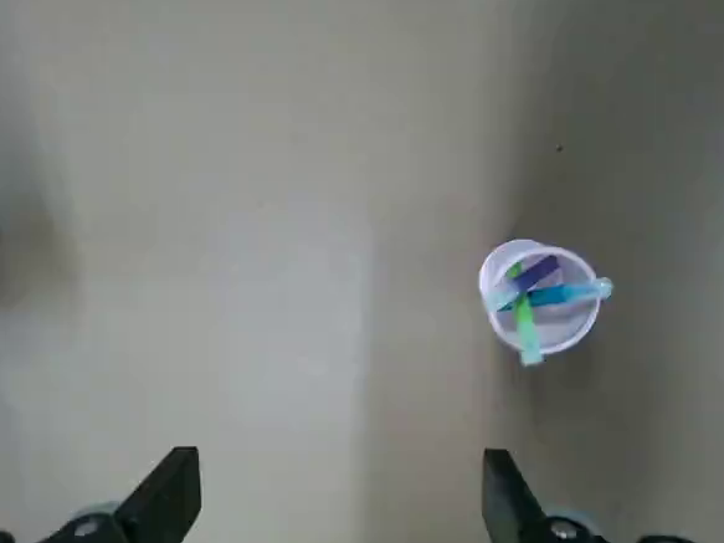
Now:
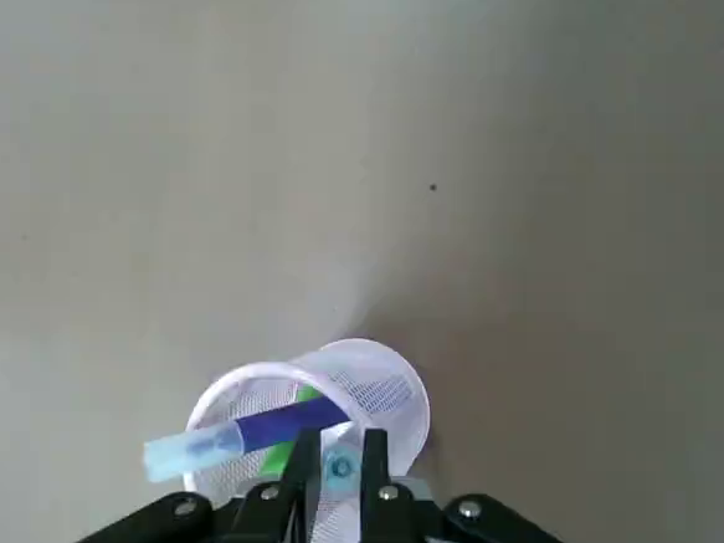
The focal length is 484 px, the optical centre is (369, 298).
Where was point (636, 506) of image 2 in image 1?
[671, 303]
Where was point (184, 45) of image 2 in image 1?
[391, 65]
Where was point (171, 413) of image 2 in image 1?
[395, 304]
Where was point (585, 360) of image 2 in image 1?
[646, 234]
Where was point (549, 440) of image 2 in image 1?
[628, 278]
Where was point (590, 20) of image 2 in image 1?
[647, 53]
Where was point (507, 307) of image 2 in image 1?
[605, 211]
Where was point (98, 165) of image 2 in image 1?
[326, 148]
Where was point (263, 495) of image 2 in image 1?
on the gripper
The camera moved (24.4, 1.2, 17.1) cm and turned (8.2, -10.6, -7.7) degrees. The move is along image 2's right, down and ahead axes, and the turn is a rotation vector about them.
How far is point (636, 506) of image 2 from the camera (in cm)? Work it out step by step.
In image 1: (671, 303)
Lens distortion: small
Corrected for the turn = (671, 303) rotated by (-8.2, 10.6, 7.7) degrees = (812, 434)
Shift in x = 812 - 636 = 176 px
Pixels from centre = 812 - 369 = 443 px
Depth = (focal length · move right - pixels from centre · move ahead) / shift = (484 · 24.4 - 443 · 17.1) / 176 = (11809.6 - 7575.3) / 176 = 4234.3 / 176 = 24.1 cm
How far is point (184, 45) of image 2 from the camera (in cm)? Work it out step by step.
In image 1: (391, 65)
Lens distortion: small
Corrected for the turn = (391, 65) rotated by (-8.2, 10.6, 7.7) degrees = (505, 150)
Shift in x = 505 - 184 = 321 px
Pixels from centre = 505 - 369 = 136 px
Depth = (focal length · move right - pixels from centre · move ahead) / shift = (484 · 24.4 - 136 · 17.1) / 321 = (11809.6 - 2325.6) / 321 = 9484 / 321 = 29.5 cm
